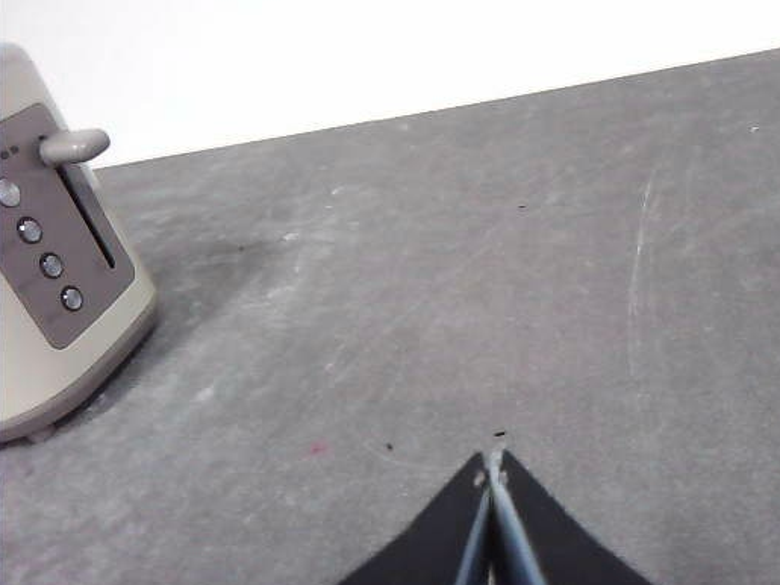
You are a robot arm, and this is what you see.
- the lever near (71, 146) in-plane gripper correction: left: 21.5 cm and up: 3.6 cm
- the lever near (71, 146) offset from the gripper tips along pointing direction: 25.8 cm
